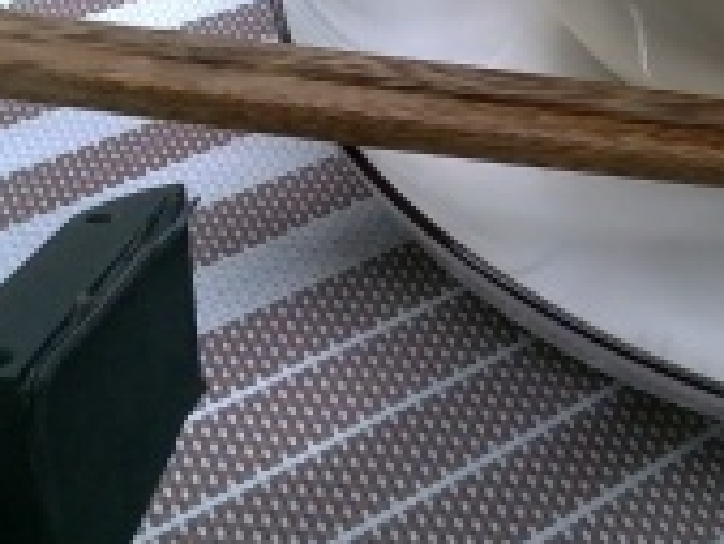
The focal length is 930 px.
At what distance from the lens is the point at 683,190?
0.147 meters

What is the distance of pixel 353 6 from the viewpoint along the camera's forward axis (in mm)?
161

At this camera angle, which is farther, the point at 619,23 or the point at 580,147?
the point at 619,23

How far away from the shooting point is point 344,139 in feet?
0.336

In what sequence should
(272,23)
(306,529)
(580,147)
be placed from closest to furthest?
(580,147)
(306,529)
(272,23)

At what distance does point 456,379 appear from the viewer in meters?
0.138

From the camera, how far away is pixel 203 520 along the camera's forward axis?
0.127 m

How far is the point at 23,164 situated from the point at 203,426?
0.061 meters

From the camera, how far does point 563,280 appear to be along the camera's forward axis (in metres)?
0.133

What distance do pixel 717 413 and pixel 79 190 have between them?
0.107 meters

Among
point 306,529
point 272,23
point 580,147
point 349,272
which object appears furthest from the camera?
point 272,23

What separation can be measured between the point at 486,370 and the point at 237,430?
0.037 m

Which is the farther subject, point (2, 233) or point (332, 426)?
point (2, 233)

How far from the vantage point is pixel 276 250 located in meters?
0.152

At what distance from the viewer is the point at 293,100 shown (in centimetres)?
9.9

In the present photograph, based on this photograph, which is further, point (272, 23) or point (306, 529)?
point (272, 23)

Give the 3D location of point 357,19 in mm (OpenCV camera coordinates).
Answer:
(-1, -45, 161)

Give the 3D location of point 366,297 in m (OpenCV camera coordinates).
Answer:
(0.001, 0.004, 0.146)

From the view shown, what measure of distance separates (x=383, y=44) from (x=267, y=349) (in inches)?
2.28

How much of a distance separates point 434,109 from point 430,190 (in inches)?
1.44

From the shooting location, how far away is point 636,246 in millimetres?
140

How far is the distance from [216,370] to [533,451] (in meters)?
0.047

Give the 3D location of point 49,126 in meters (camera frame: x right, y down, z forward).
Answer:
(-0.055, -0.026, 0.168)
